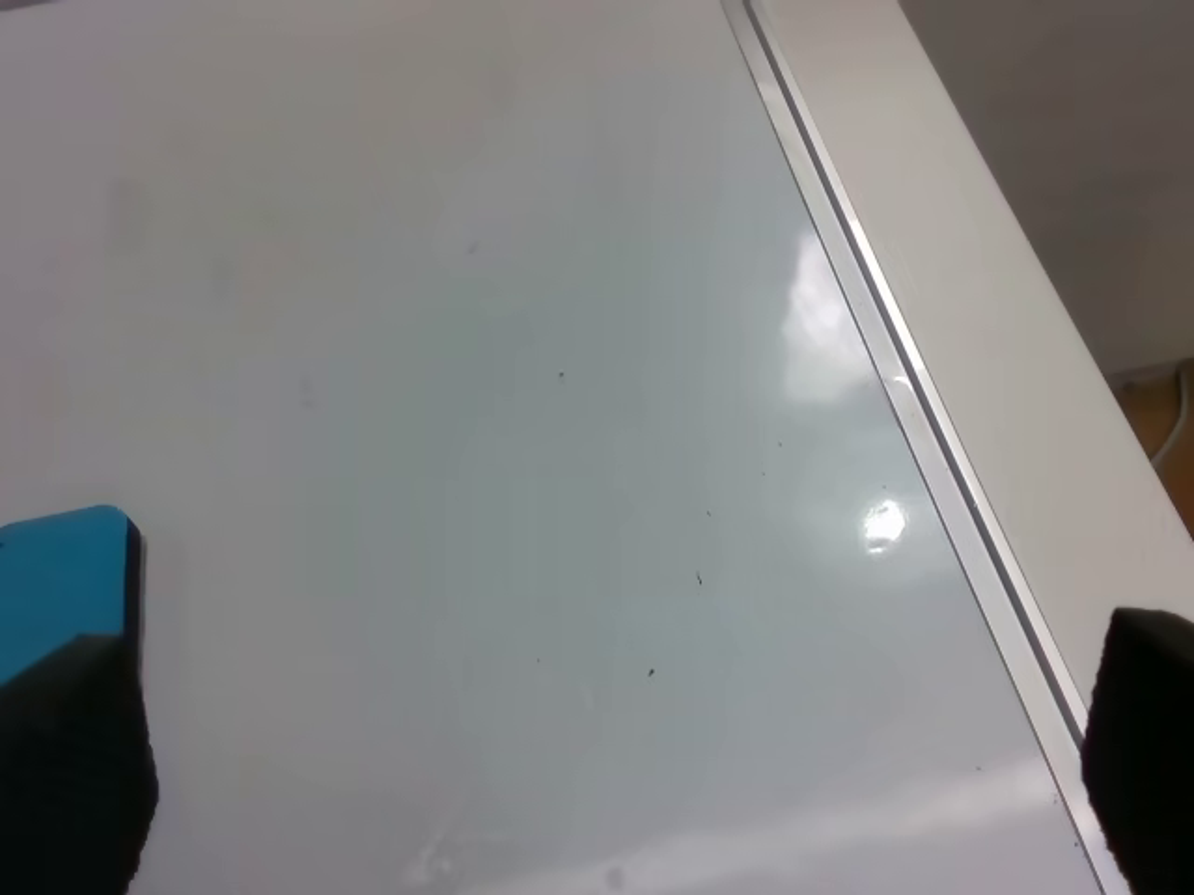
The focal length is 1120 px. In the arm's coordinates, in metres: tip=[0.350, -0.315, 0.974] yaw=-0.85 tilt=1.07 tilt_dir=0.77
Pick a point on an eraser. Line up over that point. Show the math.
Eraser: pixel (66, 580)
Where the gripper would land: below the picture
Error right in the picture ≈ -0.205 m
Error up in the picture ≈ 0.160 m
Picture right, in the arm's axes = (cos(yaw), sin(yaw)) = (cos(-0.85), sin(-0.85)) = (0.660, -0.751)
Picture up, in the arm's axes = (-sin(yaw), cos(yaw)) = (0.751, 0.660)
Move = error right · picture right + error up · picture up = -0.205 · (0.660, -0.751) + 0.160 · (0.751, 0.660) = (-0.015, 0.260) m
Goal = tip + move = (0.350, -0.315) + (-0.015, 0.260) = (0.335, -0.055) m
Distance to move = √((-0.015)² + 0.260²) = 0.260 m
Lined up to begin with (within 0.02 m)? 0.260 ≥ 0.02, so no
